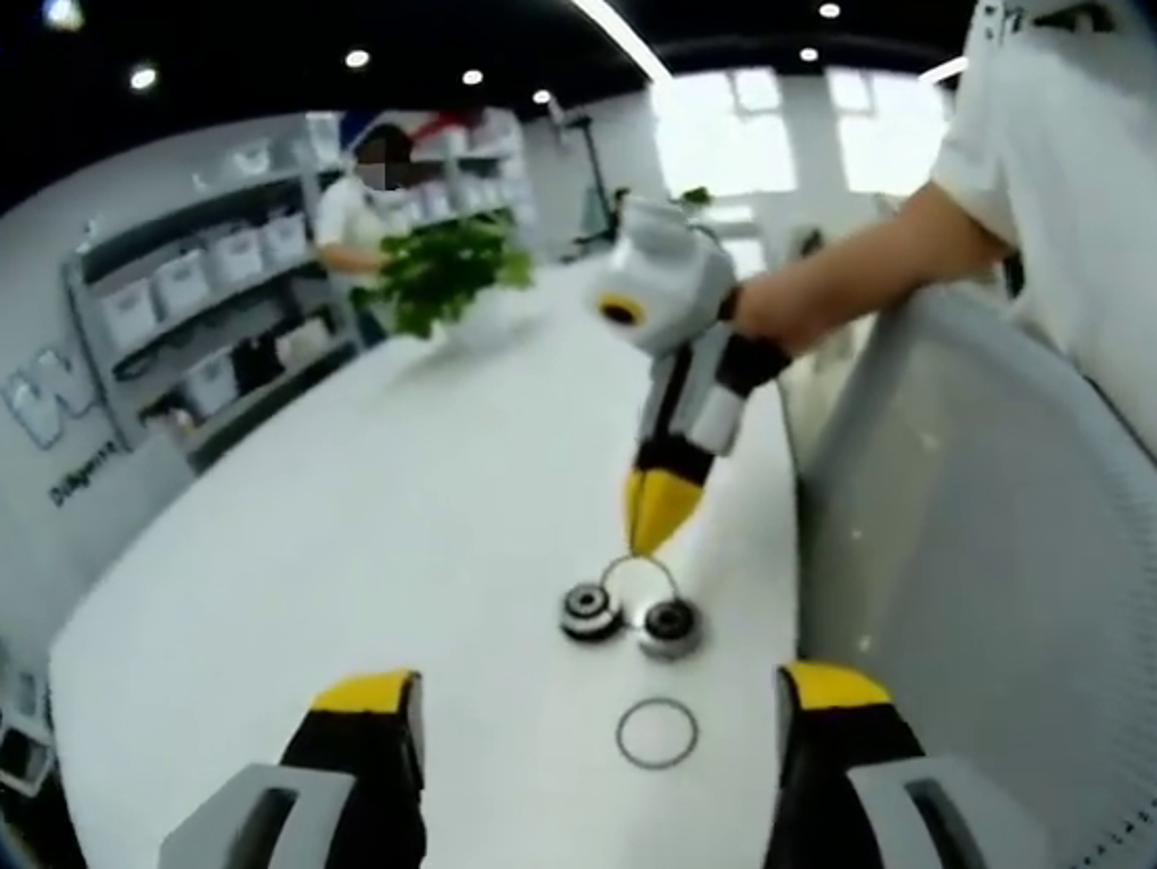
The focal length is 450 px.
Please identify which of the leafy plant at (440,266) and the small metal wheel at (588,612) is nearest the camera. Answer: The small metal wheel
Does the small metal wheel at (588,612) surpass 5.3 centimetres in width? Write 1 for yes and 0 for no. Answer: 0
Give the 3D distance separating the leafy plant at (440,266) and the small metal wheel at (588,612). Round it. Say it as you would aloud. Answer: Seventy-three centimetres
